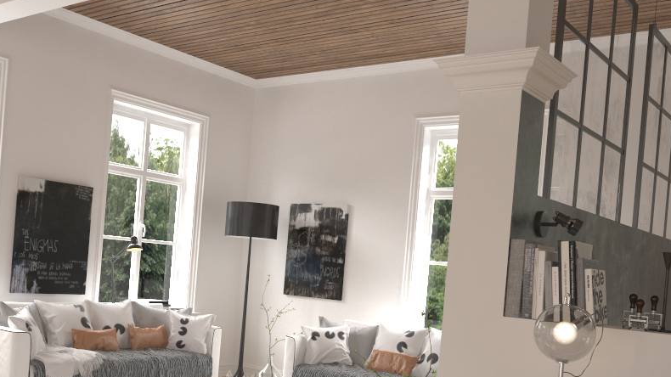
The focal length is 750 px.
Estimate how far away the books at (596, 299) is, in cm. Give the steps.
Edge pixels: (594, 268), (596, 322)
True span ≈ 18.3 cm
Span in pixels = √((596 − 594)² + (322 − 268)²) = 54 px
Distance = focal length × true span / span in pixels = 750 × 18.3 / 54 = 254.2 cm
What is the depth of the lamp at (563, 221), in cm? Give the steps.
Edge pixels: (534, 224), (583, 223)
True span ≈ 18.4 cm
Span in pixels = √((583 − 534)² + (224 − 223)²) = 49 px
Distance = focal length × true span / span in pixels = 750 × 18.4 / 49 = 281.6 cm
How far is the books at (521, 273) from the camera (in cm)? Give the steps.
Edge pixels: (523, 239), (516, 316)
True span ≈ 27.9 cm
Span in pixels = √((523 − 516)² + (316 − 239)²) = 77 px
Distance = focal length × true span / span in pixels = 750 × 27.9 / 77 = 271.8 cm
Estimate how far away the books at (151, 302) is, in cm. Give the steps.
Edge pixels: (131, 301), (169, 303)
True span ≈ 34.8 cm
Span in pixels = √((169 − 131)² + (303 − 301)²) = 38 px
Distance = focal length × true span / span in pixels = 750 × 34.8 / 38 = 686.8 cm
